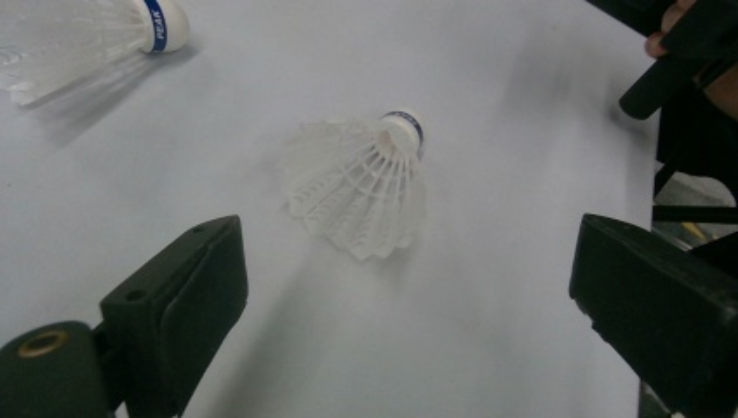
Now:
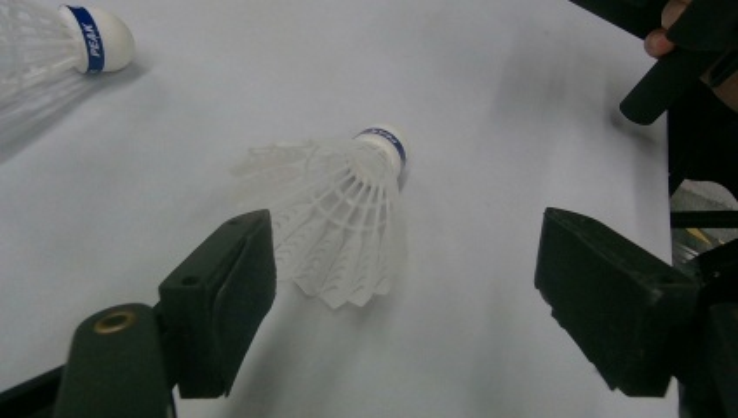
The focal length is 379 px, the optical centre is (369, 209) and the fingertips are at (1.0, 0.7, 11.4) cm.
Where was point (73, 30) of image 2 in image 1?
[144, 15]
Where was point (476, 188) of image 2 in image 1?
[484, 169]
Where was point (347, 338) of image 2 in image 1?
[371, 284]
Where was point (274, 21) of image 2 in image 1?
[306, 11]
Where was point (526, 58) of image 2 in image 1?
[535, 52]
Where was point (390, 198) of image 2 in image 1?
[409, 171]
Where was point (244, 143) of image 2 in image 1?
[284, 120]
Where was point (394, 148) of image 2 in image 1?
[414, 129]
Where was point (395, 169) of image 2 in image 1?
[415, 148]
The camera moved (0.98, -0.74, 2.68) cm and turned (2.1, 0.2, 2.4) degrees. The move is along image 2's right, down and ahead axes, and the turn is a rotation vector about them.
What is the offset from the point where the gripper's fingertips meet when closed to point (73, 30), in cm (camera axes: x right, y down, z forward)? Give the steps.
Same point in image 1: (144, 15)
Lens distortion: small
Corrected for the turn = (144, 15) rotated by (-2.1, -0.2, -2.4) degrees = (139, 41)
Disparity in x = 139 − 73 = 66 px
Pixels from centre = 139 − 369 = -230 px
Depth = (focal length × move right − pixels from centre × move ahead) ÷ disparity = (379 × 0.98 − (-230) × 2.68) ÷ 66 = (371.42 − (-616.4)) ÷ 66 = 987.82 ÷ 66 = 15.0 cm
Right of the camera = (x − centre x) × depth ÷ focal length = (73 − 369) × 15.0 ÷ 379 = -11.7 cm
Down from the camera = (y − centre y) × depth ÷ focal length = (30 − 209) × 15.0 ÷ 379 = -7.1 cm
From the fingertips = (right, down, depth) − fingertips = (-11.7, -7.1, 15.0) − (1.0, 0.7, 11.4) = (-12.7, -7.8, 3.6) cm
If I closed now, would that point be between the fingertips? no
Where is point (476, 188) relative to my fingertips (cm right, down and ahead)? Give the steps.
Same point in image 1: (484, 169)
Lens distortion: small
Corrected for the turn = (484, 169) rotated by (-2.1, -0.2, -2.4) degrees = (481, 178)
Disparity in y = 178 − 188 = -10 px
Pixels from centre = 178 − 209 = -31 px
Depth = (focal length × move down − pixels from centre × move ahead) ÷ disparity = (379 × (-0.74) − (-31) × 2.68) ÷ (-10) = (-280.46 − (-83.08)) ÷ (-10) = -197.38 ÷ (-10) = 19.7 cm
Right of the camera = (x − centre x) × depth ÷ focal length = (476 − 369) × 19.7 ÷ 379 = 5.6 cm
Down from the camera = (y − centre y) × depth ÷ focal length = (188 − 209) × 19.7 ÷ 379 = -1.1 cm
From the fingertips = (right, down, depth) − fingertips = (5.6, -1.1, 19.7) − (1.0, 0.7, 11.4) = (4.6, -1.8, 8.3) cm
If I closed now, would that point be between the fingertips? no
